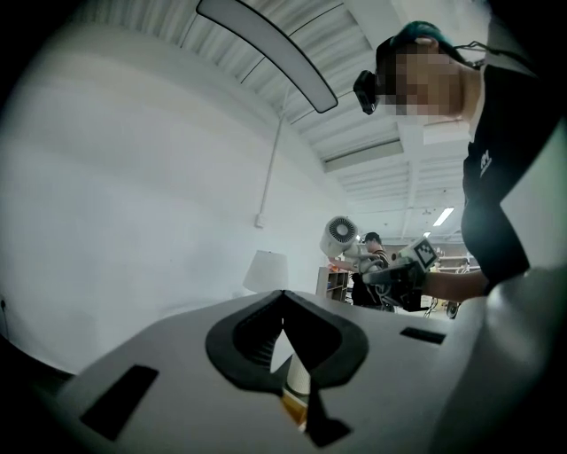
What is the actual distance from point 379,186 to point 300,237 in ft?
6.908

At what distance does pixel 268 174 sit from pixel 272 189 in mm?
137

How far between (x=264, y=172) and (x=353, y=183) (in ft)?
6.594

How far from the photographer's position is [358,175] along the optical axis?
2078mm

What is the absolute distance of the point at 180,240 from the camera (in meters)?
0.629

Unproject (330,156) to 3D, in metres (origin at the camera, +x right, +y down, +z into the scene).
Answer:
(0.748, -1.080, 1.846)

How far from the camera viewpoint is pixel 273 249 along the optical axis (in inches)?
43.41

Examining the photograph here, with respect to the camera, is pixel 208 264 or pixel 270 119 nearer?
pixel 208 264

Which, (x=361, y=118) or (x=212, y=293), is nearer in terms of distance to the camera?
(x=212, y=293)

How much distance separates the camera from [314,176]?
1669mm

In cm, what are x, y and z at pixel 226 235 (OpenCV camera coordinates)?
(-35.6, 5.7, 82.7)

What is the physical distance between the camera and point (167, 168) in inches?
22.81

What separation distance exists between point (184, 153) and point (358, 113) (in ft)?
5.510

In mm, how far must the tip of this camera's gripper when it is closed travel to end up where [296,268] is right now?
1255

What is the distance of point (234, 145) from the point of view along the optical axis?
0.883m

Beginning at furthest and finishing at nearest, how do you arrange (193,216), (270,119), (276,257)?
(270,119) → (193,216) → (276,257)

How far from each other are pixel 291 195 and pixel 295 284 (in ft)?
2.938

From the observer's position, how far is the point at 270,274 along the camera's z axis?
1.728 ft

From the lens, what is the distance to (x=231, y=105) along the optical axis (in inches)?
33.52

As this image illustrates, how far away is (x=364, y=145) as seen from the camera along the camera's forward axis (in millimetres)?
1480

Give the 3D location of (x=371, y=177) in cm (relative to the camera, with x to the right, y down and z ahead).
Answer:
(161.4, -87.6, 204.3)

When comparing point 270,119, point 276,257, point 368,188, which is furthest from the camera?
point 368,188

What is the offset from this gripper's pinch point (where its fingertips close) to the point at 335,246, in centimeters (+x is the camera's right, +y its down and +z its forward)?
(11.6, -0.7, 18.3)

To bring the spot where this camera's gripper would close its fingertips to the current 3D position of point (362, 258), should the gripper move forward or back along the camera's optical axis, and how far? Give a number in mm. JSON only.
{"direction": "forward", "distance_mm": 162}

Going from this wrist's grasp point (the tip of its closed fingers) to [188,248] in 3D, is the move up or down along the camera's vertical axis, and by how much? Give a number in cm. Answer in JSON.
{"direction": "down", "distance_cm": 7.1}

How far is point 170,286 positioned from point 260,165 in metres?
1.058
